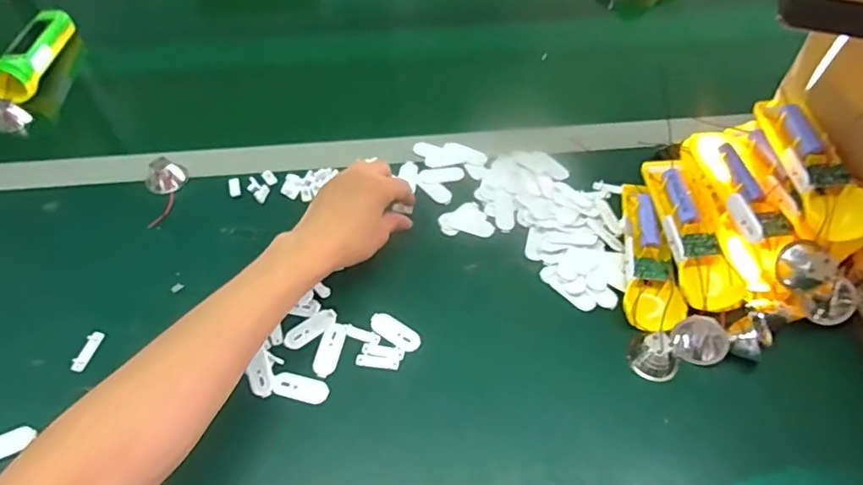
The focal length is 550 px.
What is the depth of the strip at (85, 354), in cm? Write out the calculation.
Endpoints: (99, 331), (73, 371)
Actual size ≈ 4.3 cm
Size in the image = √((99 - 73)² + (371 - 331)²) = 48 px
Depth = focal length × actual size / size in the image = 550 × 4.3 / 48 = 49.3 cm
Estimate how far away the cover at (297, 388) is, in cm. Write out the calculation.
Endpoints: (272, 381), (328, 396)
Actual size ≈ 4.9 cm
Size in the image = √((328 - 272)² + (396 - 381)²) = 58 px
Depth = focal length × actual size / size in the image = 550 × 4.9 / 58 = 46.5 cm
